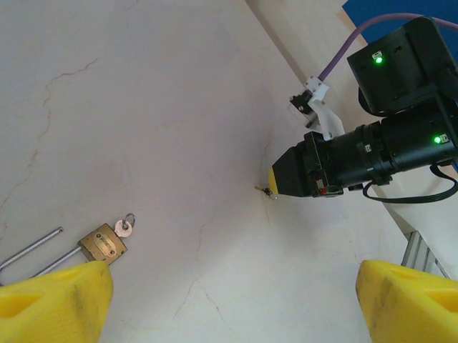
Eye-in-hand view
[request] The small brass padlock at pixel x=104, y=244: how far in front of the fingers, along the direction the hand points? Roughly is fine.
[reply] About 11 centimetres, forward only.
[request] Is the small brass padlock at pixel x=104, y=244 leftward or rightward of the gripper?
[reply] Confirmed: left.
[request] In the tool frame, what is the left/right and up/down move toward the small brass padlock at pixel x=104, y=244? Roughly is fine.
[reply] The gripper should go 10 centimetres left and 8 centimetres down.
